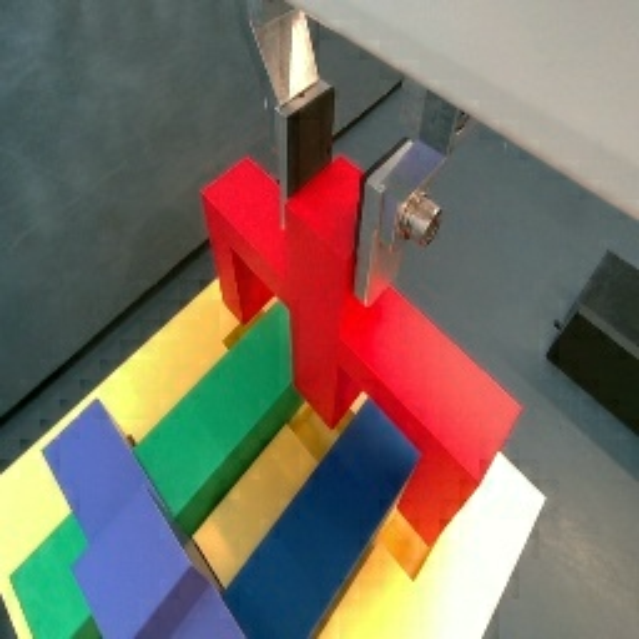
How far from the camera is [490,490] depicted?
0.219 meters

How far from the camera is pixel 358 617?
191mm

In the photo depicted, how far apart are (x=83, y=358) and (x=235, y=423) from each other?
18.2cm

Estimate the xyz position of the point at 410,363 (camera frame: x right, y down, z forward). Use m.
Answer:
(0.039, 0.012, 0.153)

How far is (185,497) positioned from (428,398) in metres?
0.121

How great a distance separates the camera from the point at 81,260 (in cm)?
30.9

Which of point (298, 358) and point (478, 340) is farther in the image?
point (478, 340)

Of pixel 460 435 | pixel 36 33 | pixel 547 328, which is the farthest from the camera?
pixel 547 328

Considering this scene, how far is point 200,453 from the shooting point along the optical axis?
0.198 m

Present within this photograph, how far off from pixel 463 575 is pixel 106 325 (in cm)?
29.7

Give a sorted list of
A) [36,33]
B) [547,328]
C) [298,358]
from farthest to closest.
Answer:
[547,328] > [36,33] > [298,358]

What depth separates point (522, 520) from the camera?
21.2cm

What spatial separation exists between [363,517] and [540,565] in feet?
0.497

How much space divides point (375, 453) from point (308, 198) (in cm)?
10.5

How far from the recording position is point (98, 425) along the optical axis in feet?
0.612

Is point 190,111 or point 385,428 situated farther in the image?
point 190,111

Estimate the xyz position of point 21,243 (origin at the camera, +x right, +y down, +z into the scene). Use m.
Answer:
(-0.215, -0.044, 0.287)

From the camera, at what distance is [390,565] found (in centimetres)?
20.1

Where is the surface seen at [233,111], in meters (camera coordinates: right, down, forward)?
(-0.075, -0.151, 0.372)

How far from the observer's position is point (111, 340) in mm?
322

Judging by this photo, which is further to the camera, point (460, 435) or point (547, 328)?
point (547, 328)

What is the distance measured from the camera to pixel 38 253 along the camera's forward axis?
29.3 cm

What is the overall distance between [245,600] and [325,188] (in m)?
0.134
